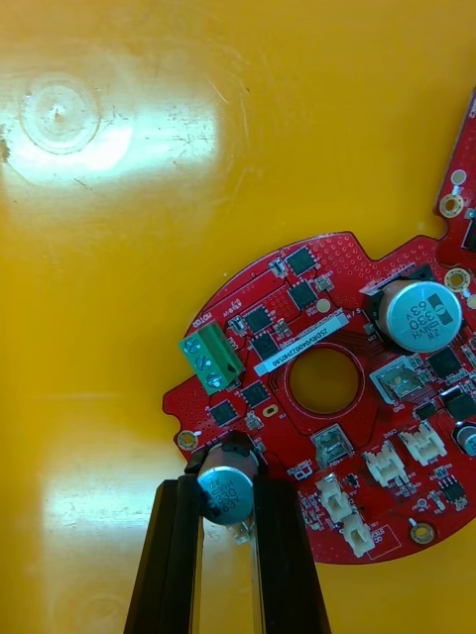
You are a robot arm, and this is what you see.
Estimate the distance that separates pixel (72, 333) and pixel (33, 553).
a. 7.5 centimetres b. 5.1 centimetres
a.

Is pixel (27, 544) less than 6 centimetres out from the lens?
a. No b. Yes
a.

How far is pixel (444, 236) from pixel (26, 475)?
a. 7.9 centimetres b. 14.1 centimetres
b.

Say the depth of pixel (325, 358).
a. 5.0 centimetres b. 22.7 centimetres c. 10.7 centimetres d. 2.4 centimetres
c.

